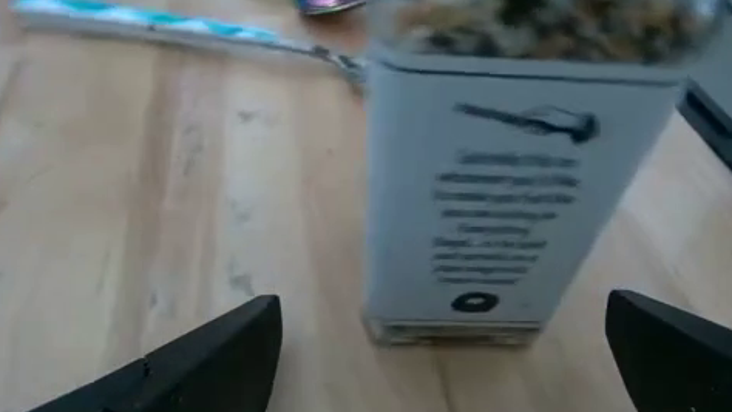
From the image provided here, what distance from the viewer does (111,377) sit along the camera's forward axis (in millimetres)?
70

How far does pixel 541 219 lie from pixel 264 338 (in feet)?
0.182

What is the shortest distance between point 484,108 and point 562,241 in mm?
33

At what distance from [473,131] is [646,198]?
0.395ft

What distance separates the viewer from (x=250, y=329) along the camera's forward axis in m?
0.089

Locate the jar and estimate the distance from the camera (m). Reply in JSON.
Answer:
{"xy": [515, 155], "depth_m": 0.066}

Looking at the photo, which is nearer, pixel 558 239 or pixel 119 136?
pixel 558 239

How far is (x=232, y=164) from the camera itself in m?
0.160

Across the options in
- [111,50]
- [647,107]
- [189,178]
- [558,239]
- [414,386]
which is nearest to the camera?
[647,107]

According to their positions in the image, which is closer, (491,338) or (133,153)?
(491,338)

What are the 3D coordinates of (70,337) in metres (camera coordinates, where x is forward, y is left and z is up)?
(0.119, 0.069, -0.031)

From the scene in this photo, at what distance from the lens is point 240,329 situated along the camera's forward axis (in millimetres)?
86

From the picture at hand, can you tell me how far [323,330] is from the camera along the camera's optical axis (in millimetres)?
122

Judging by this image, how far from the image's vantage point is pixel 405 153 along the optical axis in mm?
68

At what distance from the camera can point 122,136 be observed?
0.544 feet

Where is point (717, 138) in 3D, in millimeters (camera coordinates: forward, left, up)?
(173, -127, 25)

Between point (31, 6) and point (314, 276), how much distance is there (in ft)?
0.528

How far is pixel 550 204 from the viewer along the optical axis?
2.92 inches
